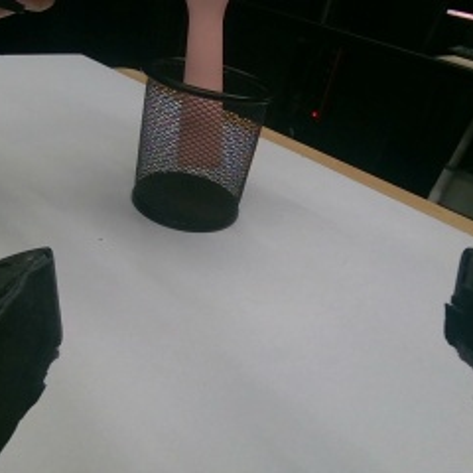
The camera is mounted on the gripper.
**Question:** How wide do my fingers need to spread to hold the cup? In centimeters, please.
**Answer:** 7.6

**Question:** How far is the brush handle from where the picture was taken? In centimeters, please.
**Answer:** 27.7

